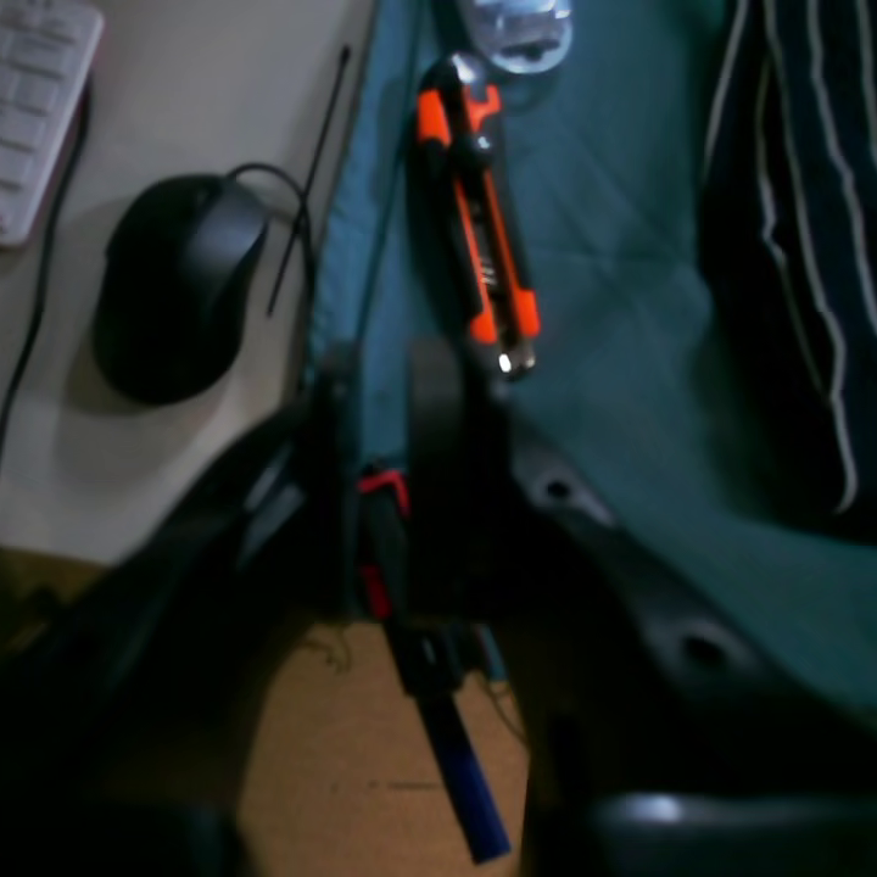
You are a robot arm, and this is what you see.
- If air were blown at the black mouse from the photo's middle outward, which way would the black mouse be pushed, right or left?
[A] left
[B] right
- [A]
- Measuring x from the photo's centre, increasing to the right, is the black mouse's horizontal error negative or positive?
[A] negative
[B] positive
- [A]
